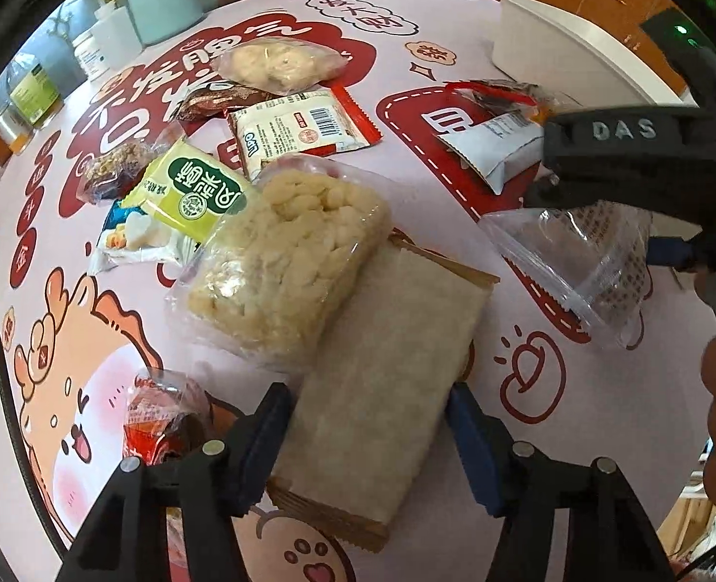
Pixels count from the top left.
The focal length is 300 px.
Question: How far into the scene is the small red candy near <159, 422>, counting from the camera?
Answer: around 8.7 cm

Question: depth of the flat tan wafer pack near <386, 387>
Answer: around 10.5 cm

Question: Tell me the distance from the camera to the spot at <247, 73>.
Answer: around 16.6 cm

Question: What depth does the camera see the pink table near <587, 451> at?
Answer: around 11.1 cm

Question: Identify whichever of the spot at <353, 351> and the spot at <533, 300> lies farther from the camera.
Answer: the spot at <533, 300>

